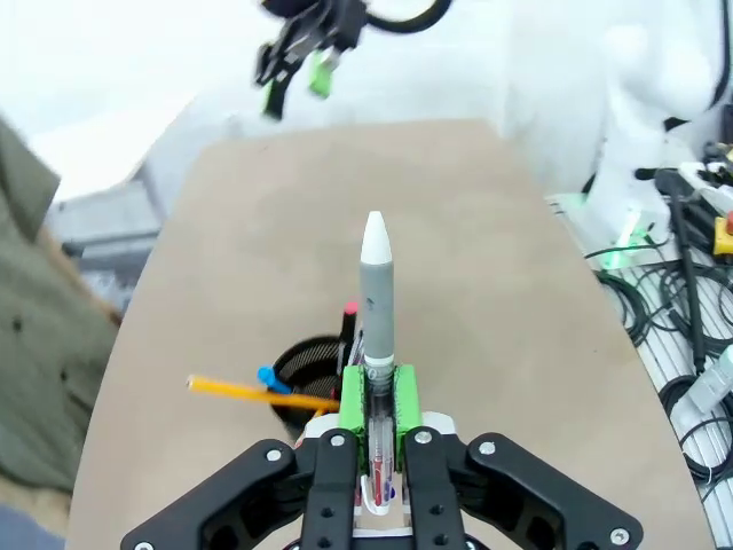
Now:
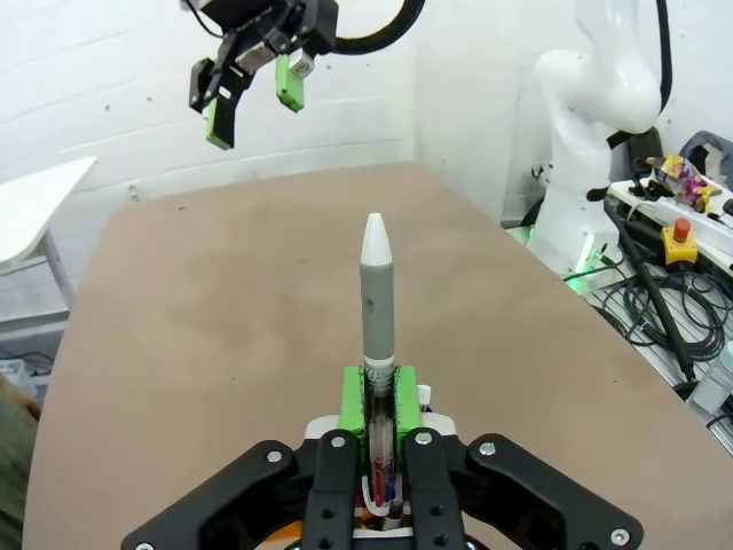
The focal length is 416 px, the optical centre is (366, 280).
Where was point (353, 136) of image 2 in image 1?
[445, 83]
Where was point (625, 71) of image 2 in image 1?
[676, 59]
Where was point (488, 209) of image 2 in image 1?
[572, 167]
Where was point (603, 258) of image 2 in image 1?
[646, 237]
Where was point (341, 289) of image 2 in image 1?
hidden
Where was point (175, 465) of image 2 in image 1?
[223, 357]
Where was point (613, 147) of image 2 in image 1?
[670, 129]
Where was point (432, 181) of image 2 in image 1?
[491, 142]
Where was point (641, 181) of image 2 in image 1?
[710, 166]
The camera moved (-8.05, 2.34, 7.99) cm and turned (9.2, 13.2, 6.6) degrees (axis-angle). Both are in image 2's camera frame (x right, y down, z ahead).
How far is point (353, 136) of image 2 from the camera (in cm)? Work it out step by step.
In image 1: (445, 83)
Lens distortion: too large to triangulate
Depth ≈ 165.8 cm
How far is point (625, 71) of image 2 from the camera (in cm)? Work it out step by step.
In image 1: (676, 59)
Lens distortion: too large to triangulate
Depth ≈ 46.8 cm
